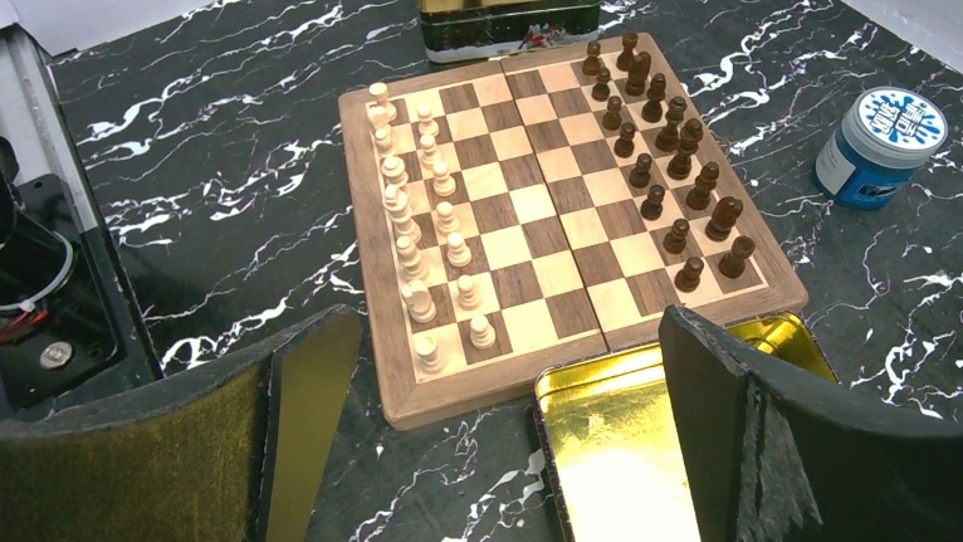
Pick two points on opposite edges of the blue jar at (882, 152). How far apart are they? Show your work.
Real size ≈ 6.5 cm
Opposite edges: (844, 117), (911, 178)
Size in pixels = √((911 − 844)² + (178 − 117)²) = 91 px
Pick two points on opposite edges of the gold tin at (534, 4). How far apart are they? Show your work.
Real size ≈ 16.4 cm
Opposite edges: (419, 4), (600, 4)
Size in pixels = 600 − 419 = 181 px
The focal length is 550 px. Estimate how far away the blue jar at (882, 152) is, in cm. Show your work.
Depth = focal length × real size / size in pixels = 550 × 6.5 / 91 = 39.3 cm
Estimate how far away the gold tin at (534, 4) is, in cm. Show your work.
Depth = focal length × real size / size in pixels = 550 × 16.4 / 181 = 49.8 cm
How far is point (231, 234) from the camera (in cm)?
42.3
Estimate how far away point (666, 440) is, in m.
0.34
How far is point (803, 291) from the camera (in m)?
0.37
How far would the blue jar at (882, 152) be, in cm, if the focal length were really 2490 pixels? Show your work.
Depth = focal length × real size / size in pixels = 2490 × 6.5 / 91 = 177.9 cm
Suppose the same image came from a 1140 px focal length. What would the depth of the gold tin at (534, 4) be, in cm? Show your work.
Depth = focal length × real size / size in pixels = 1140 × 16.4 / 181 = 103.3 cm
